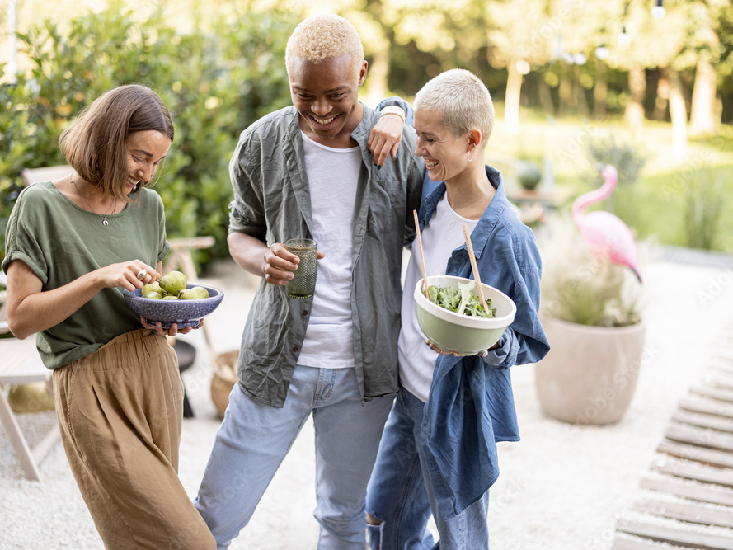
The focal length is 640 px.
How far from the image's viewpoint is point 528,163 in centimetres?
825

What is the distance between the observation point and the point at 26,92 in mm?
3782

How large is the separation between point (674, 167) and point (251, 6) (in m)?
9.01

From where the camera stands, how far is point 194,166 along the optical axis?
5499 mm

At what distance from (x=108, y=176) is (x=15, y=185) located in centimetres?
260

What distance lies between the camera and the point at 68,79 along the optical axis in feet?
13.6

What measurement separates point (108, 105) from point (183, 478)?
2.02 metres

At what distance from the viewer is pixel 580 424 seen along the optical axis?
374 centimetres

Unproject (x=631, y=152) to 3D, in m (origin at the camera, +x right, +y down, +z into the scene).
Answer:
(3.23, -1.49, 7.76)

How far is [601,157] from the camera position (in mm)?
8027

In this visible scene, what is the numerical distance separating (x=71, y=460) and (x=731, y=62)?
11.2 metres

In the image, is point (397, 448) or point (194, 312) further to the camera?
point (397, 448)

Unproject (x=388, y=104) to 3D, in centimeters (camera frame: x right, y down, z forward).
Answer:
(7, -54, 203)

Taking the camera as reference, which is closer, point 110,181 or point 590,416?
point 110,181

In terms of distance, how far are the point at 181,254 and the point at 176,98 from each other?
1.78 m

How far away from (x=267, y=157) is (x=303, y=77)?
31cm

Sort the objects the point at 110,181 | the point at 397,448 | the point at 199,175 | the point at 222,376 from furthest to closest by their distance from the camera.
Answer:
the point at 199,175
the point at 222,376
the point at 397,448
the point at 110,181

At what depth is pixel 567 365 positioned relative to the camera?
364 cm

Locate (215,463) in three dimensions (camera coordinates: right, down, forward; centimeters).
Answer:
(-43, 54, 183)

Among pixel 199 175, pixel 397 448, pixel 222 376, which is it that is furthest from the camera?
pixel 199 175

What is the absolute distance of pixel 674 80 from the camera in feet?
39.1

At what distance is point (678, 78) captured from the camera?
38.0 ft

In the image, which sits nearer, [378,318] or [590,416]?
[378,318]
